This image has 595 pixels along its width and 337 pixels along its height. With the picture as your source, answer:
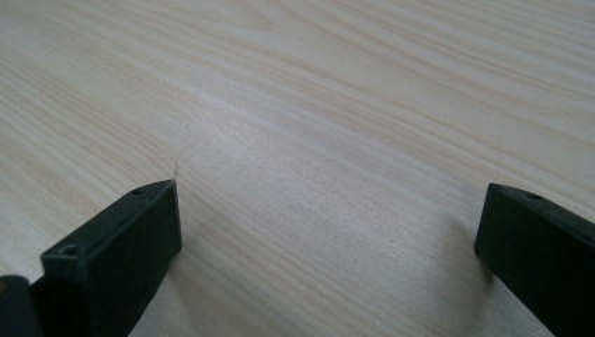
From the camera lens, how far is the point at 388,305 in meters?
0.090

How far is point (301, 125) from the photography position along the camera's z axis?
11.9 cm

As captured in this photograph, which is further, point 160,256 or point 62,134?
point 62,134

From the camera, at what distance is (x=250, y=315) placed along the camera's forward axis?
8.9cm

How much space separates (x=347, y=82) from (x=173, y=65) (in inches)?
3.00

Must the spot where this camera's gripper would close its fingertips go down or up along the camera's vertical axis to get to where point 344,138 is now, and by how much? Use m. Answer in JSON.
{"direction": "up", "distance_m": 0.018}

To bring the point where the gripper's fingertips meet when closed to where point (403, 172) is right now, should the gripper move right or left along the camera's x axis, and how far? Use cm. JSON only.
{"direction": "right", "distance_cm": 3.0}

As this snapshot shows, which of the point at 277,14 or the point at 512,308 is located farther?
the point at 277,14

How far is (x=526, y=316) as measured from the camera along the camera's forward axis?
89mm

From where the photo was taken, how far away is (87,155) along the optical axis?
114 mm

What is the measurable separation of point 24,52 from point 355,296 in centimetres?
17.4

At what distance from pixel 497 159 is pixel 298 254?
81mm

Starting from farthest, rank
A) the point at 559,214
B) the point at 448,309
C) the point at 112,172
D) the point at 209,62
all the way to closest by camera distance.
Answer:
the point at 209,62 → the point at 112,172 → the point at 448,309 → the point at 559,214

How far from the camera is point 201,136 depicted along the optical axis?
0.384 feet

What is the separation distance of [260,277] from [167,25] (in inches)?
4.90

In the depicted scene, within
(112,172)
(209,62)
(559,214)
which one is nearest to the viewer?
(559,214)

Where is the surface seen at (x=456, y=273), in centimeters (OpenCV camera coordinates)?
(5.0, 3.3, 9.4)

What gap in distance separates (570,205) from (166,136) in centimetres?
14.7

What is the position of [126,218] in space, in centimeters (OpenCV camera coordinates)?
(-3.5, 1.0, 6.3)

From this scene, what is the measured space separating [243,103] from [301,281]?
0.237ft

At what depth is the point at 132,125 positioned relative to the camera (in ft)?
0.392

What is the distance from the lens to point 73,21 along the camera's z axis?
0.147 metres

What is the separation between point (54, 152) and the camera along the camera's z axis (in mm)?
114

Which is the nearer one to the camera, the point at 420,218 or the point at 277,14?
the point at 420,218

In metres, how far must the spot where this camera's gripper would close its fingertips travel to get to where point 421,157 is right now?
0.039

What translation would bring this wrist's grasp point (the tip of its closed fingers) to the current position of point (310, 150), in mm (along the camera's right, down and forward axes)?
(-4, -13, 2)

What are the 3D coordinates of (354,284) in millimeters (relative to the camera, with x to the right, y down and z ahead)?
(18, 35, 93)
